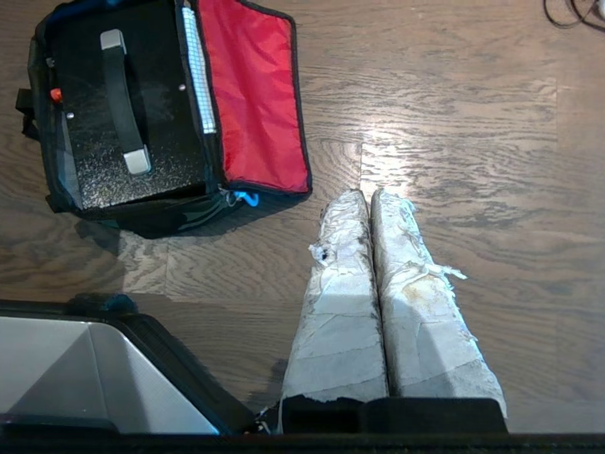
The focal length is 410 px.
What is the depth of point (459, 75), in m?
0.637
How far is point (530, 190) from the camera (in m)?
0.615
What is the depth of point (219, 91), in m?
0.499
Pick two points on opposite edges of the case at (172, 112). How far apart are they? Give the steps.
True size ~ 42.8 cm
Edges: (22, 128), (299, 99)
Apparent size = sqrt((299 - 22)**2 + (128 - 99)**2) = 279 px
